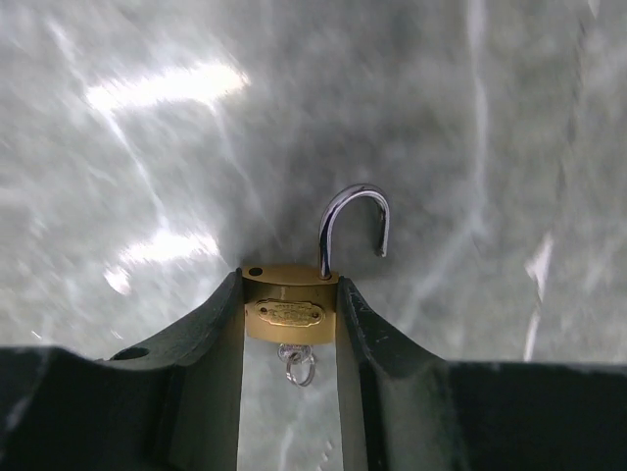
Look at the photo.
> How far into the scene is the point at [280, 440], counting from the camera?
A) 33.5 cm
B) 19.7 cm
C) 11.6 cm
B)
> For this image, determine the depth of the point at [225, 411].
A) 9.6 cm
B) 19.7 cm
A)
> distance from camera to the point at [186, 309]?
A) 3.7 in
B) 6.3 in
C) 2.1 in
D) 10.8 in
B)
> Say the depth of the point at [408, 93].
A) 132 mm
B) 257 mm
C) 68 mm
A)
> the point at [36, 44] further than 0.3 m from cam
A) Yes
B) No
B)
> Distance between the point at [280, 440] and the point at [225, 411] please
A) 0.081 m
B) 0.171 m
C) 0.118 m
C)
